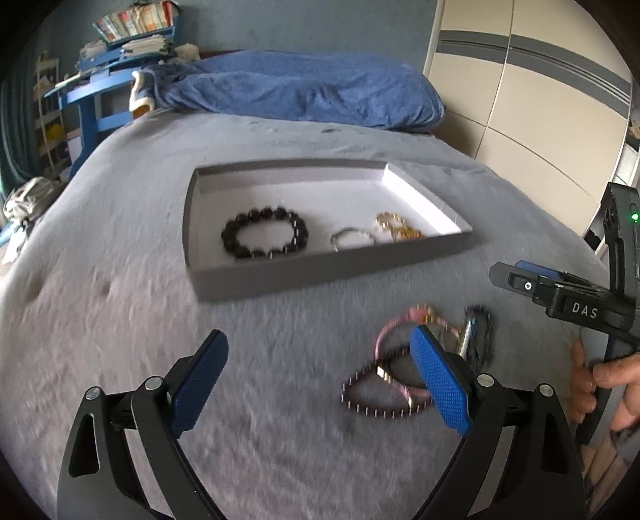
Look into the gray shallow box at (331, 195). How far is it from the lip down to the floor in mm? 33
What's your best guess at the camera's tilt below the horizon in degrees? 41
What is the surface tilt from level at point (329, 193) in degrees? 2
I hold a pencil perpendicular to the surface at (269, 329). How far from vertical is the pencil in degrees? 0
